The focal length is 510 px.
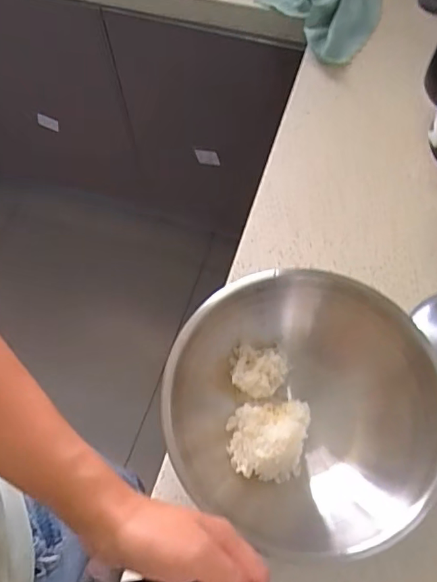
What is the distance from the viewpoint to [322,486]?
16.60 inches

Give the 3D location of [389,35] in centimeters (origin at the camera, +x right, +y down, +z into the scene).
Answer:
(23.2, -34.6, 67.3)

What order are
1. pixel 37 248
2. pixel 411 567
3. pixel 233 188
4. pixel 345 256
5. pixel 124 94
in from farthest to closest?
1. pixel 37 248
2. pixel 233 188
3. pixel 124 94
4. pixel 345 256
5. pixel 411 567

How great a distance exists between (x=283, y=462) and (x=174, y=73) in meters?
0.872

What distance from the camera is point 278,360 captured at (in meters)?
0.455

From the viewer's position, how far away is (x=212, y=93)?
110.6 centimetres

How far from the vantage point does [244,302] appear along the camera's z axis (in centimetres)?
44.9

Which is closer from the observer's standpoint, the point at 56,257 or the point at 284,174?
the point at 284,174

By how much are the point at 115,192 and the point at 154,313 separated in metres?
0.447

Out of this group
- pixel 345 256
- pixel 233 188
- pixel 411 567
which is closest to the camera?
pixel 411 567

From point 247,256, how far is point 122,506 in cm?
30.1

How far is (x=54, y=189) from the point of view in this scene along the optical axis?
1.469 metres

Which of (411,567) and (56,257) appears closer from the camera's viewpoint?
(411,567)

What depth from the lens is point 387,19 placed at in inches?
27.01

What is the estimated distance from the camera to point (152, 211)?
1.504m

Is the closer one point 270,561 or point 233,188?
point 270,561

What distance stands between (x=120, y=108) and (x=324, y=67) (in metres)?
0.659

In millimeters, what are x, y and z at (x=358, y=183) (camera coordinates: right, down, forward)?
(160, -124, 575)

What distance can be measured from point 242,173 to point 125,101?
1.230ft

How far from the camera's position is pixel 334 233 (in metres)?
0.544

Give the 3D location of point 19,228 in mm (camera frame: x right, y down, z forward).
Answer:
(-615, -194, 1561)

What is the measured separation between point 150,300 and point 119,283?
118 mm

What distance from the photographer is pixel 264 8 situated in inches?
28.08
